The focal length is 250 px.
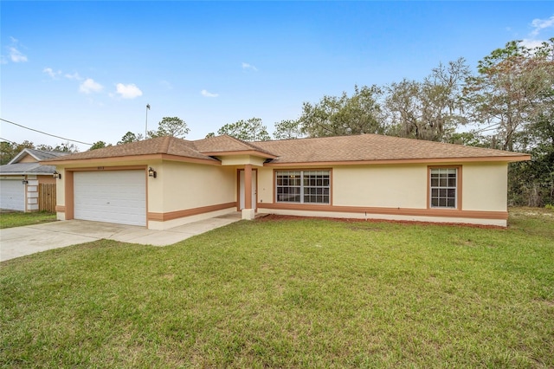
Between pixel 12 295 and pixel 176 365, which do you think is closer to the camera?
pixel 176 365

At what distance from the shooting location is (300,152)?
1242 centimetres

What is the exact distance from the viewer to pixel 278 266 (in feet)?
16.0

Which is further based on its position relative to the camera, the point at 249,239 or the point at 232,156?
the point at 232,156

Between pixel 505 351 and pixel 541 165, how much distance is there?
19193 millimetres

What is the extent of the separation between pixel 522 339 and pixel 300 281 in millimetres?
2720

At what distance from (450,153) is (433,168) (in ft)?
2.55

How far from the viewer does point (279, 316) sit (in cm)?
318

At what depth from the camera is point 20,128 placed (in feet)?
58.7

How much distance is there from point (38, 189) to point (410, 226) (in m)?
18.8

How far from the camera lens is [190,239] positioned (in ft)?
23.3

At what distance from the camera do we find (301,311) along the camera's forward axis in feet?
10.8

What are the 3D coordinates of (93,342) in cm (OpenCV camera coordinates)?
(-200, 172, 270)

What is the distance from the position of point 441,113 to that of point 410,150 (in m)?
13.2

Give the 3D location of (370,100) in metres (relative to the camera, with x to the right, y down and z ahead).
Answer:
(9.27, -8.32, 24.66)

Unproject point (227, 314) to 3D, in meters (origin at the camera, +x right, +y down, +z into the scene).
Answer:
(-0.65, 1.70, 3.23)

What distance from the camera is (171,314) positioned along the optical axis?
10.5 ft

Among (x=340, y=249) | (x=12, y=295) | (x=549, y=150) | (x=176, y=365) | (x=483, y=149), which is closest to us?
(x=176, y=365)

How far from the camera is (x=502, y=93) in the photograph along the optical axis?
16250mm

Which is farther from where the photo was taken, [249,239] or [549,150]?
[549,150]

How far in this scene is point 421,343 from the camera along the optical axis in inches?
105

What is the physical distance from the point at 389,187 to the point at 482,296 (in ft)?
22.9

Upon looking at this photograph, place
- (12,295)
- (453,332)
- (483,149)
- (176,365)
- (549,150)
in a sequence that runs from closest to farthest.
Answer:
(176,365) < (453,332) < (12,295) < (483,149) < (549,150)
